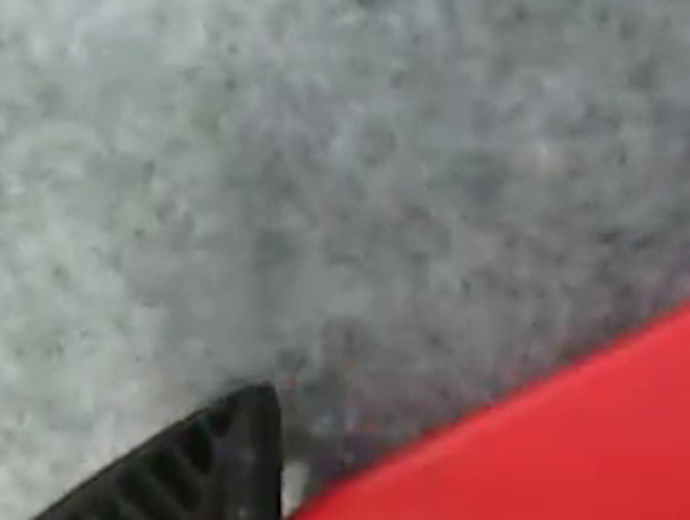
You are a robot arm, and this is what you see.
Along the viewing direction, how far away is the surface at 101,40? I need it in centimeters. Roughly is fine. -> 12 cm
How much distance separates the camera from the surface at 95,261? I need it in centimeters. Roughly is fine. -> 12 cm
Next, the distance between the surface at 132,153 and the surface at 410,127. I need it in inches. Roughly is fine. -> 1 in
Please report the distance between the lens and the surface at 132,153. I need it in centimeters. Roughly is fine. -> 12 cm
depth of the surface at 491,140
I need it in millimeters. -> 112 mm
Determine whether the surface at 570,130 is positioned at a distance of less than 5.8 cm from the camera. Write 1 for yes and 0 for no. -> 0
